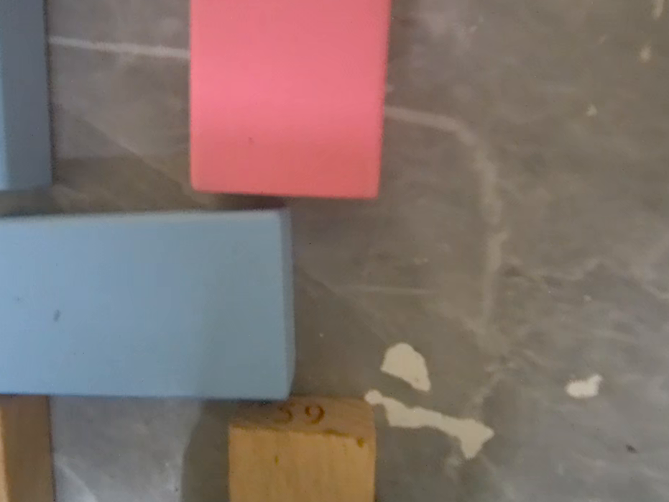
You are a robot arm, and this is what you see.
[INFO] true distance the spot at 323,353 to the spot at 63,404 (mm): 53
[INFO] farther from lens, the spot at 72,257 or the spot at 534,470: spot at 534,470
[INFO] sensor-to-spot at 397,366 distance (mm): 89
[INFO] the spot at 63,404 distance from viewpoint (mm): 89
